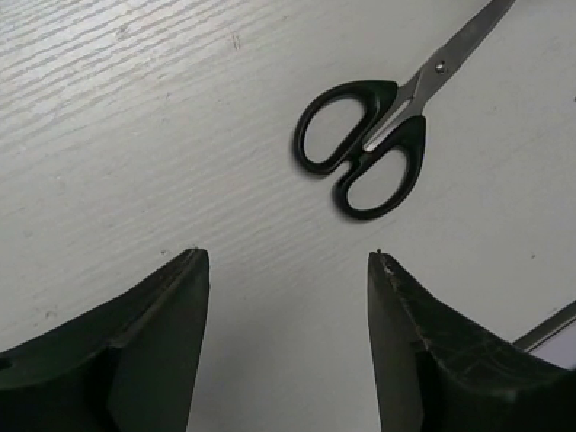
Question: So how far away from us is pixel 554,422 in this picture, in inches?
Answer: Around 1.7 inches.

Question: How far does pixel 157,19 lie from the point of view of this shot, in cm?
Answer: I'd estimate 24.6 centimeters.

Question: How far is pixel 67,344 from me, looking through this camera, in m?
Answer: I'd estimate 0.088 meters.

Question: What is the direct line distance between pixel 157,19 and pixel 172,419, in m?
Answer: I'd say 0.185 meters.

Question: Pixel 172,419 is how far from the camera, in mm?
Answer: The camera is 114 millimeters from pixel 172,419.

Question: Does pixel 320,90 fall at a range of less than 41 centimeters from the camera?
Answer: yes

